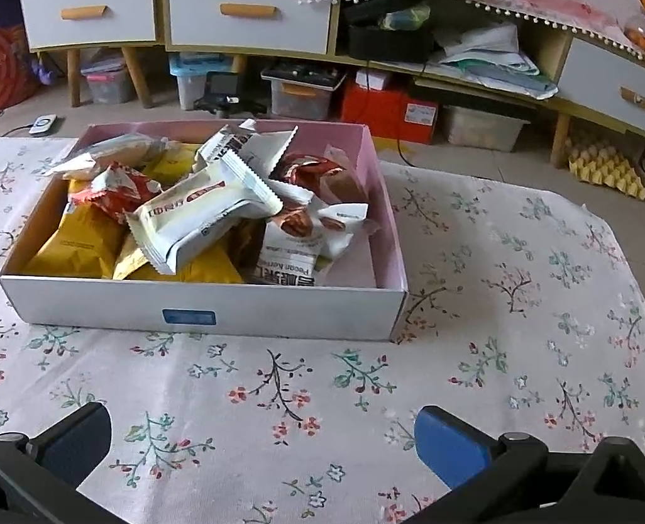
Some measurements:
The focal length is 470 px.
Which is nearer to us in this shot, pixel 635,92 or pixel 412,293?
That would be pixel 412,293.

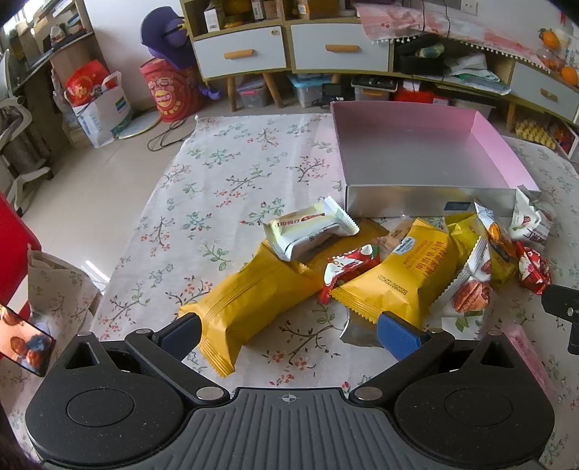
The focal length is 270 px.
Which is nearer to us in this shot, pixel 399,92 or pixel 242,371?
That would be pixel 242,371.

